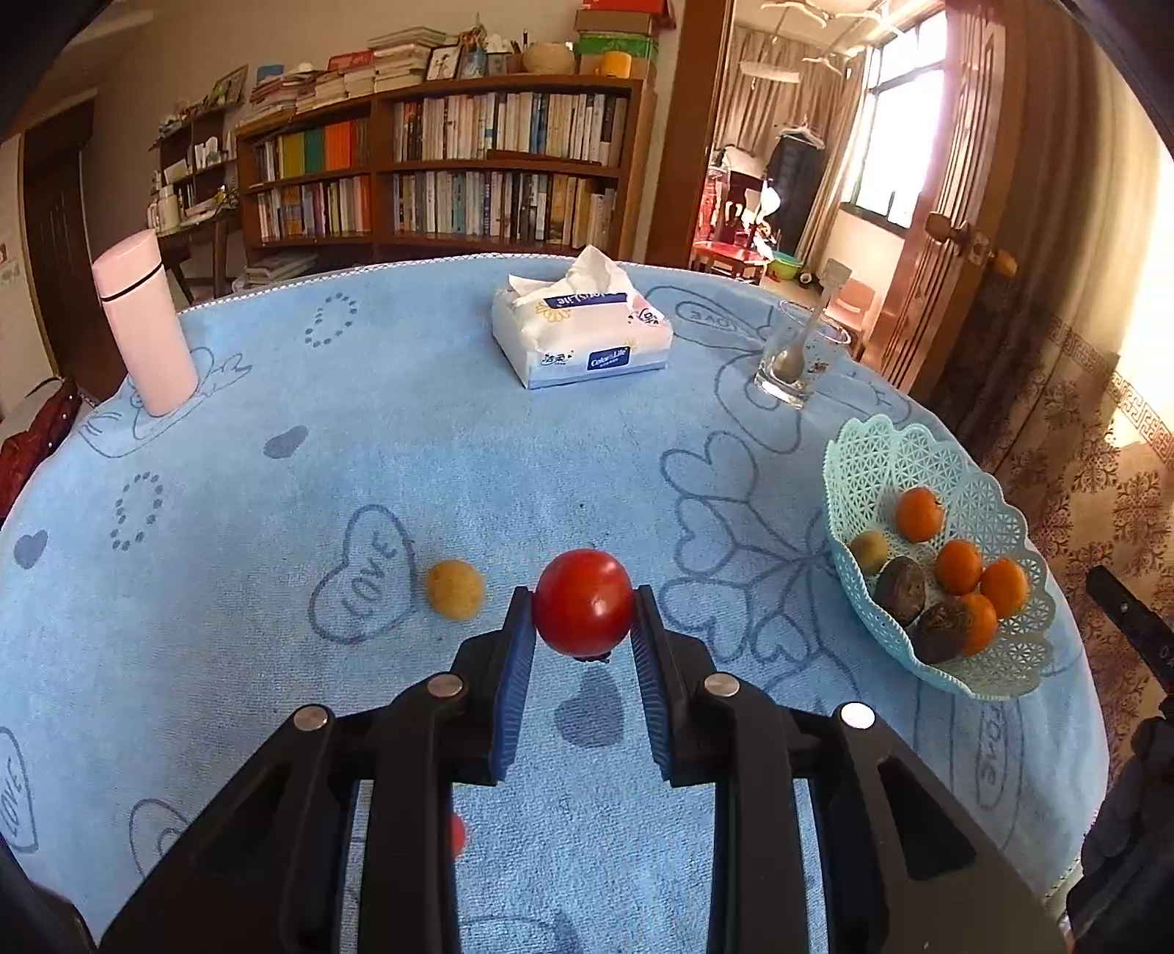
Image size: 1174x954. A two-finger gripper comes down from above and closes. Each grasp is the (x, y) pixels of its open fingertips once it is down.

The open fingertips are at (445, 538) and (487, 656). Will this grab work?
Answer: Yes

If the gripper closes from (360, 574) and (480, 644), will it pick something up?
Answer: No

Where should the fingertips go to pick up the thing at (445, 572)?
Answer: [[409, 605], [505, 585]]

